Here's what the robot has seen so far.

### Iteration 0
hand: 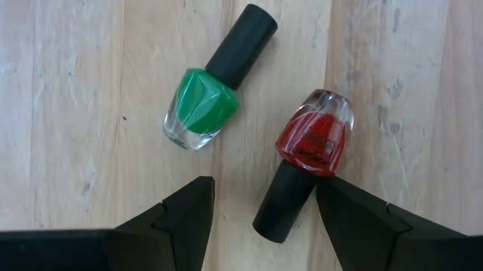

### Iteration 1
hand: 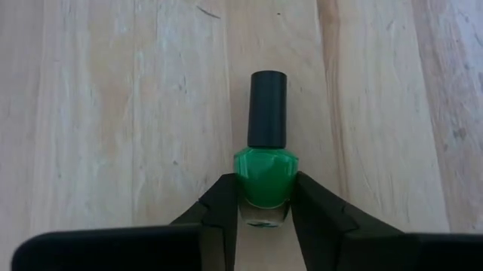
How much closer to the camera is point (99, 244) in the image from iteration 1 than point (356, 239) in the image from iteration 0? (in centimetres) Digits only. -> 4.0
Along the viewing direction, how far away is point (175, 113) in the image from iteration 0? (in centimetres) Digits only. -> 9.2
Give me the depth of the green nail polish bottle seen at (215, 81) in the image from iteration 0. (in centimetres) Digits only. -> 9.1
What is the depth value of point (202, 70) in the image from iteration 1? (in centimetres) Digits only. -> 9.3
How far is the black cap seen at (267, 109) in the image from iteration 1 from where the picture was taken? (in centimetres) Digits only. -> 8.8
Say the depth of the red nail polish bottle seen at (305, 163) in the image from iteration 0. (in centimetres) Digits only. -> 8.5
